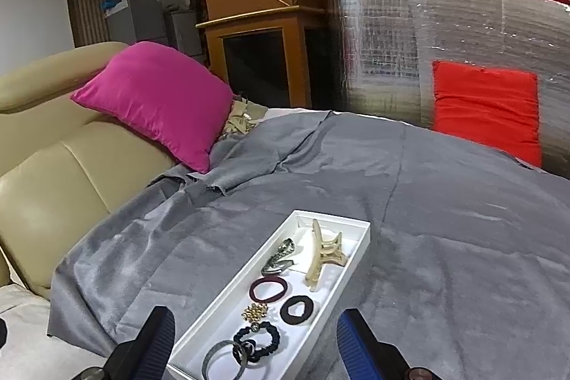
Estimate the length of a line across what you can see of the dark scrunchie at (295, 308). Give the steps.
Real span ~ 4.7 cm
Edge pixels: (284, 322), (309, 297)
Apparent span = sqrt((309 - 284)**2 + (322 - 297)**2) = 35 px
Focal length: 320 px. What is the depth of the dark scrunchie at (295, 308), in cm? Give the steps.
Depth = focal length * real span / apparent span = 320 * 4.7 / 35 = 43.0 cm
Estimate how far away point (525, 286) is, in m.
0.35
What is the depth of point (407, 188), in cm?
65.9
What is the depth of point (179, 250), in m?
0.58
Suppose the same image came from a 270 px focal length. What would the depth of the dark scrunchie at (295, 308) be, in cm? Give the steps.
Depth = focal length * real span / apparent span = 270 * 4.7 / 35 = 36.3 cm
